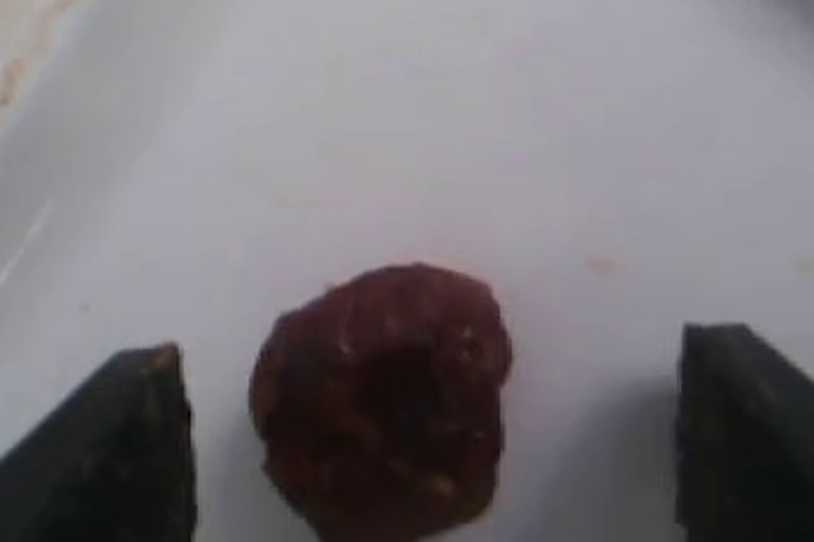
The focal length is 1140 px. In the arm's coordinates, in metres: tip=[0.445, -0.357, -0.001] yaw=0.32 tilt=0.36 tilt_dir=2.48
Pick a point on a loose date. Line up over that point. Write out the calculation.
Loose date: at (380, 410)
Going straight down, the gripper lands at: (430, 423)
Gap right in the image ≈ -0.004 m
Gap up in the image ≈ 0.003 m
Image right, in the arm's axes = (cos(yaw), sin(yaw)) = (cos(0.32), sin(0.32)) = (0.949, 0.315)
Image up, in the arm's axes = (-sin(yaw), cos(yaw)) = (-0.315, 0.949)
Move = gap right * image right + gap up * image up = -0.004 * (0.949, 0.315) + 0.003 * (-0.315, 0.949) = (-0.005, 0.002) m
New position = tip + move = (0.445, -0.357) + (-0.005, 0.002) = (0.440, -0.355) m
Length of the move = sqrt((-0.005)^2 + 0.002^2) = 0.005 m
Lined up before the move (within 0.02 m)? 0.005 < 0.02, so yes
